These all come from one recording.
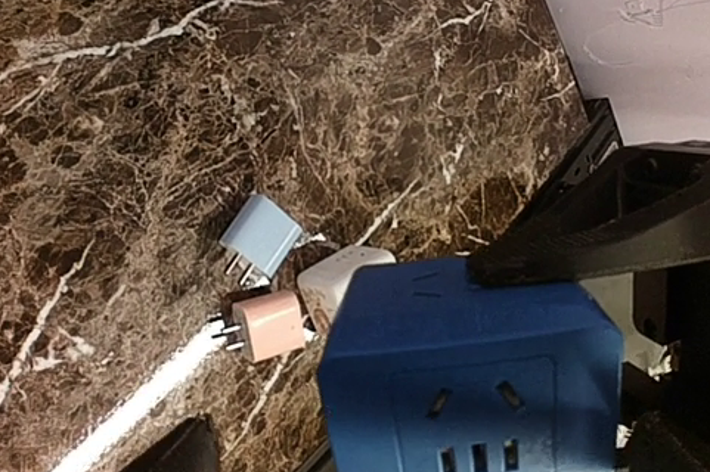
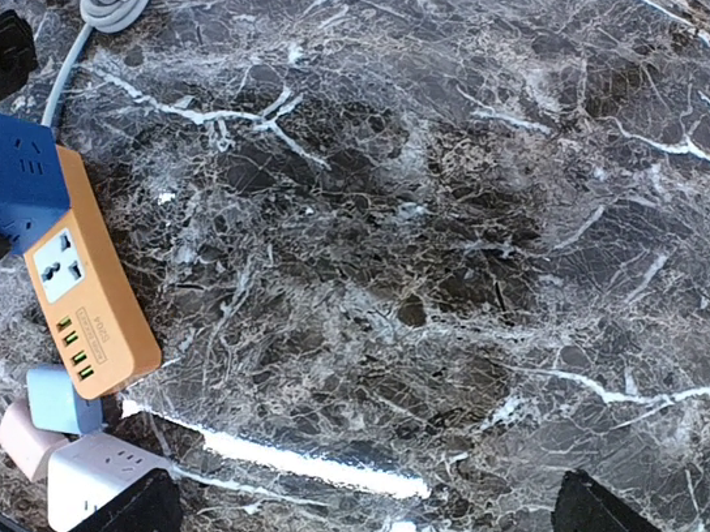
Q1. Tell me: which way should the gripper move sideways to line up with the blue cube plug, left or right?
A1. left

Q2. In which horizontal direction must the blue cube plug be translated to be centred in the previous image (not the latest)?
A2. left

